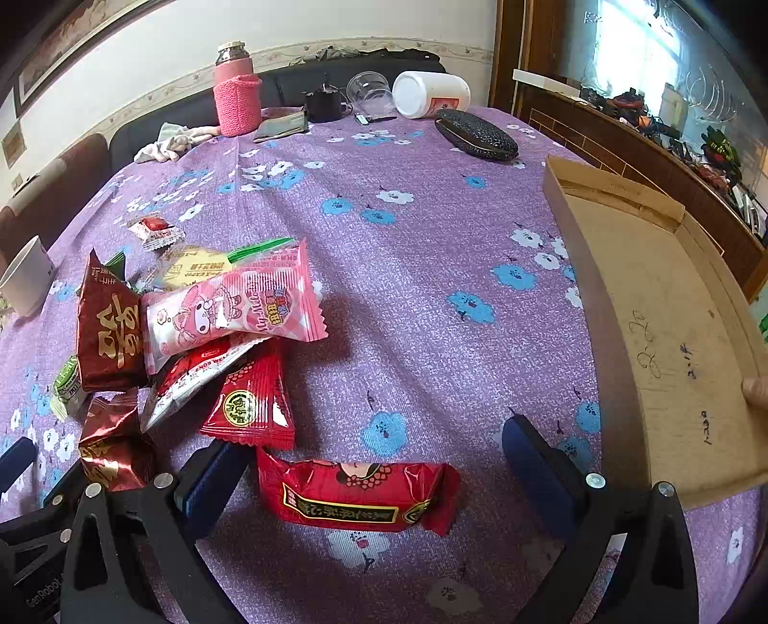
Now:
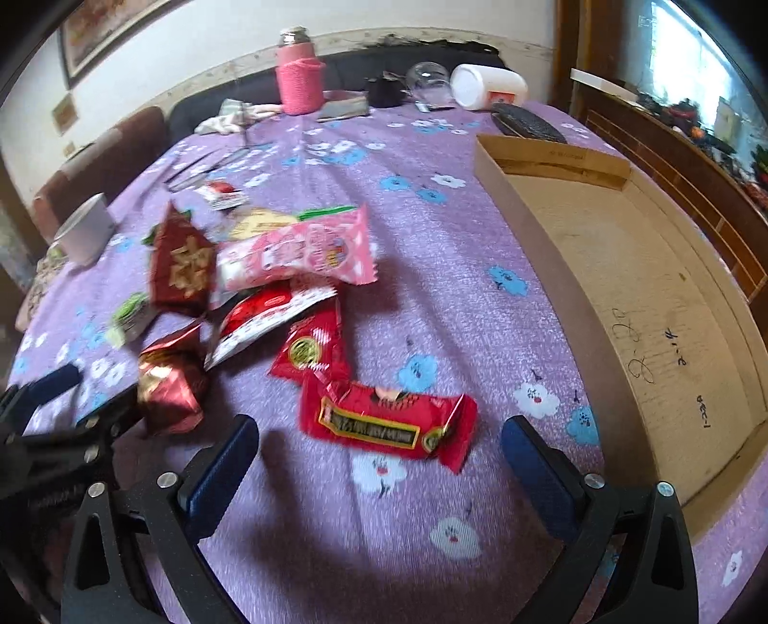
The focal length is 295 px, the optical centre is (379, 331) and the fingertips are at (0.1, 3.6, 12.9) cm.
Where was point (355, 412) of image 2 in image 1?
[323, 499]
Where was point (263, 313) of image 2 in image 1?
[198, 365]
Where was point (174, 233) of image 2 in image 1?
[99, 292]
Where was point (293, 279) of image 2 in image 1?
[232, 338]
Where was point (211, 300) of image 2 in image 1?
[147, 363]
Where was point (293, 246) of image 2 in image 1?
[228, 303]
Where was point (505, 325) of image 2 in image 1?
[474, 362]
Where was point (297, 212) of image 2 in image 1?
[232, 248]
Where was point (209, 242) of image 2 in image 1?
[136, 297]
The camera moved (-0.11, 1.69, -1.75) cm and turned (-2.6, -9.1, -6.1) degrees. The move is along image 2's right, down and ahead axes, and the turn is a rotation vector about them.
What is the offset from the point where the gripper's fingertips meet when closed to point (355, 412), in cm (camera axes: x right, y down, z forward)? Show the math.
Same point in image 1: (323, 499)
Lens distortion: too large to triangulate
Depth: about 9.9 cm
Right of the camera = (x - centre x) * depth / focal length = (355 - 379) * 9.9 / 295 = -0.8 cm
Down from the camera = (y - centre y) * depth / focal length = (412 - 331) * 9.9 / 295 = 2.7 cm
Offset = (right, down, depth) - fingertips = (-0.8, 2.7, 9.9) - (0.1, 3.6, 12.9) = (-0.9, -0.9, -3.0) cm
Is that point where the fingertips would close? maybe
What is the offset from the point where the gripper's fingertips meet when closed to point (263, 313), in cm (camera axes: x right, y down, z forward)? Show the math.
Same point in image 1: (198, 365)
Lens distortion: too large to triangulate
Depth: about 13.4 cm
Right of the camera: about -5.6 cm
Down from the camera: about -0.9 cm
Offset = (right, down, depth) - fingertips = (-5.6, -0.9, 13.4) - (0.1, 3.6, 12.9) = (-5.7, -4.5, 0.5) cm
Is that point where the fingertips would close? no
